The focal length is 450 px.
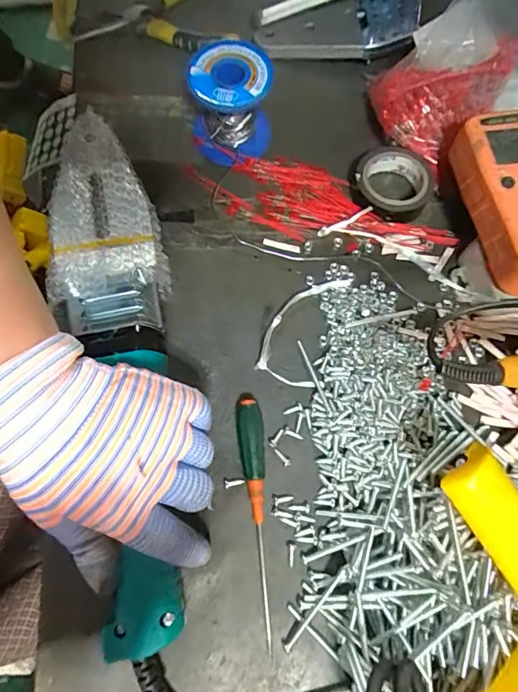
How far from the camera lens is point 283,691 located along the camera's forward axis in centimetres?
26.2

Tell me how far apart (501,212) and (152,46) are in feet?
1.093

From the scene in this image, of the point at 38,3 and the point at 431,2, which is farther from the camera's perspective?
the point at 38,3

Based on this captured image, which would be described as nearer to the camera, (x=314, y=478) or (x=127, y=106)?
(x=314, y=478)

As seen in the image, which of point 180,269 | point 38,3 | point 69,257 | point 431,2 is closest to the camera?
point 69,257

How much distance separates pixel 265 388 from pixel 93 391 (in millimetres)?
124

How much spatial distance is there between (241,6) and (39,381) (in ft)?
1.298

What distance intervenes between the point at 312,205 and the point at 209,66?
0.124 metres

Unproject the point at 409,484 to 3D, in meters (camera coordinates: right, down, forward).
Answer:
(0.095, 0.087, 0.286)

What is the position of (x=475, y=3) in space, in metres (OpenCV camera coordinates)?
(0.196, -0.310, 0.412)

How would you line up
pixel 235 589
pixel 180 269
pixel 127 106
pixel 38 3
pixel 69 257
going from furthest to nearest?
pixel 38 3 → pixel 127 106 → pixel 180 269 → pixel 69 257 → pixel 235 589

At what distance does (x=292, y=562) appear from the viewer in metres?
0.284

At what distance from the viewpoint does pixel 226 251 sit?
0.349 metres

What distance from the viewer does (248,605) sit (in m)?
0.276

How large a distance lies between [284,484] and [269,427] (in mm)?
38

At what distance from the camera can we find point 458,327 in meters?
0.335

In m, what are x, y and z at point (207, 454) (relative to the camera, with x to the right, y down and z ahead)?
(-0.029, 0.060, 0.254)

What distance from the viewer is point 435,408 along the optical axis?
0.313 meters

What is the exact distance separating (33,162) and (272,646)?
420 mm

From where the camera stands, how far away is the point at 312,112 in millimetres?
442

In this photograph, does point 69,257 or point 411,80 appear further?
point 411,80

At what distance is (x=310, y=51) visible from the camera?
1.328ft

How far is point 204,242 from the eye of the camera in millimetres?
351
